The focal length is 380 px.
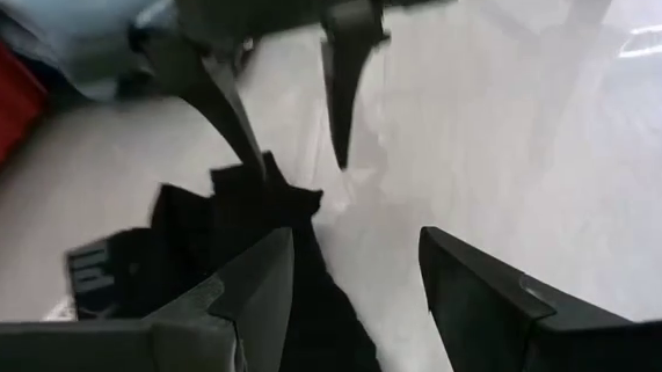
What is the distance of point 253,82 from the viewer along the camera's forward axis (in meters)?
0.400

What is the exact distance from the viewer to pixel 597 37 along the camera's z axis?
336mm

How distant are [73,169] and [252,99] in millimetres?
200

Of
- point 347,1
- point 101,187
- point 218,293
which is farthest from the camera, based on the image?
point 101,187

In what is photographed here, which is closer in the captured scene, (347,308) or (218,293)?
(218,293)

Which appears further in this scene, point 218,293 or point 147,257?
point 147,257

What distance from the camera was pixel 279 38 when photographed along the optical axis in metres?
0.436

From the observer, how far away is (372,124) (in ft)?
1.088

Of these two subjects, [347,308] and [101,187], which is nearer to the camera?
[347,308]

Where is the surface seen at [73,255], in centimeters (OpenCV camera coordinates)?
(-19.6, 5.3, 27.9)

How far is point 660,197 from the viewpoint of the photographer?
0.242 metres

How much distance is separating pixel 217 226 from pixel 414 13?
0.315 metres

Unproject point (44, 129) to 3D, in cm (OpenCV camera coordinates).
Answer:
(-33.8, -6.7, 42.9)

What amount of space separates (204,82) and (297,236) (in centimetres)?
13.5

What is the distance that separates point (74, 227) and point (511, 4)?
483mm

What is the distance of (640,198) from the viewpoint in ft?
0.802

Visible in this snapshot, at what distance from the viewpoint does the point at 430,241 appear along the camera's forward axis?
0.319 ft

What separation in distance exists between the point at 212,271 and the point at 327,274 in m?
0.085

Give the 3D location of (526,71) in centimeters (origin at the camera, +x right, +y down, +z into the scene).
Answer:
(17.2, -10.1, 33.1)

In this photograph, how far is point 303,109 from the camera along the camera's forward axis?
36.1cm

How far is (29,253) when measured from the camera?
332mm

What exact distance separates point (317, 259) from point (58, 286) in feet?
0.738

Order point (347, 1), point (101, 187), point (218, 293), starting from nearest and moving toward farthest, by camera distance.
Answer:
point (218, 293) < point (347, 1) < point (101, 187)
